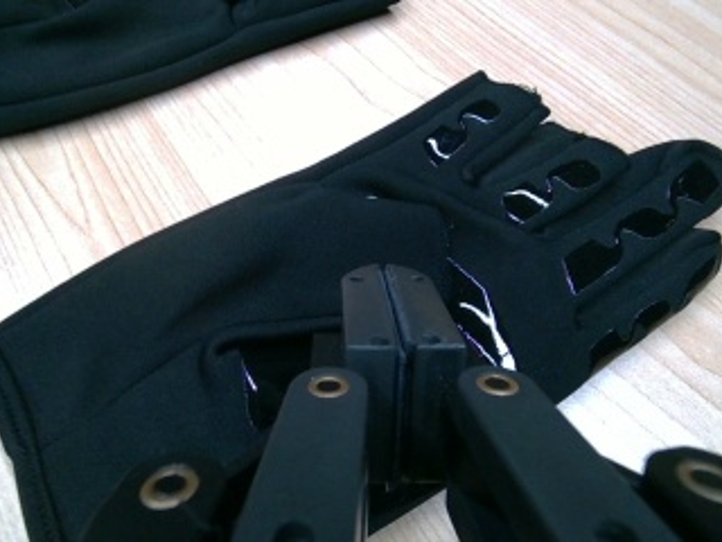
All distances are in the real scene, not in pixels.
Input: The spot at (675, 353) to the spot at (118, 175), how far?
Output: The 3D distance between the spot at (675, 353) and the spot at (118, 175) comes to 182 mm.
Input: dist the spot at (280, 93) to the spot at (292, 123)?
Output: In the real scene, the spot at (280, 93) and the spot at (292, 123) are separated by 15 mm, point to point.
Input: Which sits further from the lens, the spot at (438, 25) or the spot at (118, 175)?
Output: Between the spot at (118, 175) and the spot at (438, 25), the more distant from the lens is the spot at (438, 25).
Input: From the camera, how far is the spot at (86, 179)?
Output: The camera sees the spot at (86, 179) at a depth of 160 mm.
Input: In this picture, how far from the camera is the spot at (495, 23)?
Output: From where the picture was taken, the spot at (495, 23) is about 205 mm away.
